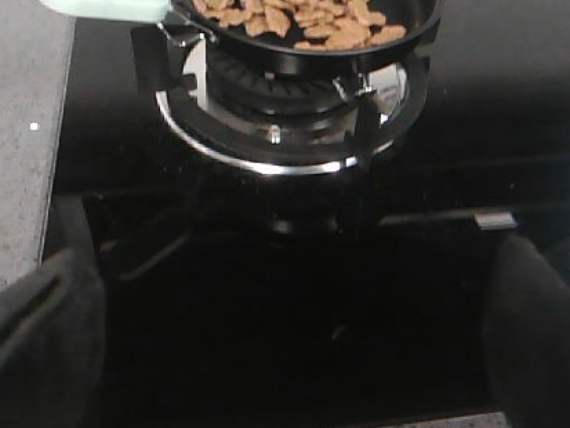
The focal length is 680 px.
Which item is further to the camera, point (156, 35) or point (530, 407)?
point (156, 35)

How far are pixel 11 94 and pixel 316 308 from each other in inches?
10.10

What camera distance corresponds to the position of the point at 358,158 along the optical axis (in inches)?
15.98

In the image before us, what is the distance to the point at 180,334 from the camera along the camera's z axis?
0.34 meters

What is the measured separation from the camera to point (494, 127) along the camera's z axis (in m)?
0.44

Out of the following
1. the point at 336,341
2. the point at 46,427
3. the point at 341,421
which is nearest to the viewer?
the point at 46,427

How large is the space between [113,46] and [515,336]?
0.44 m

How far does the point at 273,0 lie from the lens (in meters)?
0.40

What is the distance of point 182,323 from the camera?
0.34 metres

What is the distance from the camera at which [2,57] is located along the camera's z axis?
47.8 centimetres

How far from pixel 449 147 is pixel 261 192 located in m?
0.13

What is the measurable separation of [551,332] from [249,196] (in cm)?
31.0

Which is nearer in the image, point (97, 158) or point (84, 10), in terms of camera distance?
point (84, 10)

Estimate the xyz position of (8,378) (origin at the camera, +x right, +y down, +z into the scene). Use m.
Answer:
(-0.031, 0.019, 0.081)

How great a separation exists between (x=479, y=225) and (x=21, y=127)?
288 mm

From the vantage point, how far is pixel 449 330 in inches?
13.50

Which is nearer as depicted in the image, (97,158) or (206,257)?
(206,257)

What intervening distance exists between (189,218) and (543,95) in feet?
0.86

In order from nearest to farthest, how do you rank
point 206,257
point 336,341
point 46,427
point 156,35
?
point 46,427, point 336,341, point 206,257, point 156,35

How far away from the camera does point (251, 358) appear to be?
331mm

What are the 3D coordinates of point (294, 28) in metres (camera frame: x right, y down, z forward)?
(0.006, -0.111, 0.396)

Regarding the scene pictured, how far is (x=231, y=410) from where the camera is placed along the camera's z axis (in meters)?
0.32

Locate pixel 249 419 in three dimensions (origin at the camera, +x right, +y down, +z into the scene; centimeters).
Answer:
(-1.6, 9.1, 31.3)
